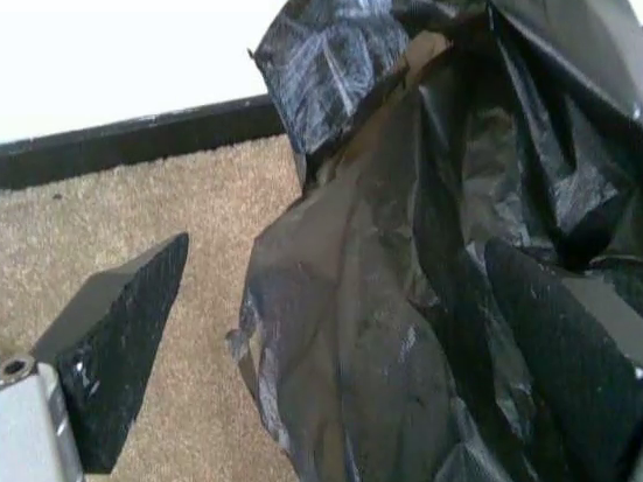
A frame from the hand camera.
- What's the distance to the spot at pixel x=201, y=250 from the camera position? (in m)
= 0.423
- Answer this for the image: the spot at pixel x=585, y=169 closer to the camera than the spot at pixel x=28, y=290? Write 1 for yes and 0 for no.
= 1
- What margin of depth does the spot at pixel x=167, y=426 have over the spot at pixel x=544, y=28? (in m)
= 0.217
- Quick one: the spot at pixel x=169, y=420 nearer the lens than the spot at pixel x=593, y=155? Write 1 for yes and 0 for no.
= 0
- Between the spot at pixel x=593, y=155 and the spot at pixel x=167, y=426, what's the distance? (in m)
= 0.364
